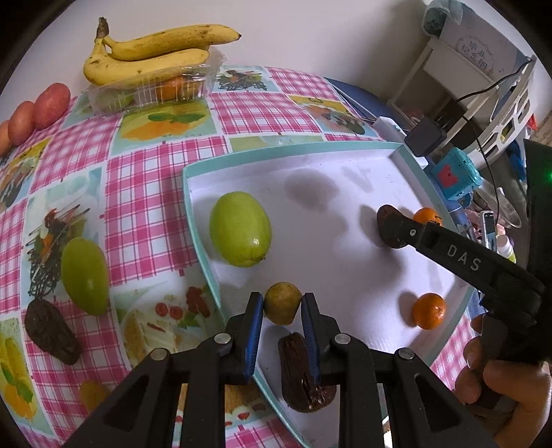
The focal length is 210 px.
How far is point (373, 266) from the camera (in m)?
0.18
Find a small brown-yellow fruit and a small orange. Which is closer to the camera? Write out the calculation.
Small brown-yellow fruit: at (282, 297), depth ≈ 12.0 cm
Small orange: at (430, 308), depth ≈ 15.0 cm
Comparison: 12.0 < 15.0
Closer: small brown-yellow fruit
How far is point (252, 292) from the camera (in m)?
0.12
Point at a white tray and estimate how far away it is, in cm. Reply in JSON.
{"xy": [321, 195], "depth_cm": 19.4}
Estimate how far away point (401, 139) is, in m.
0.28
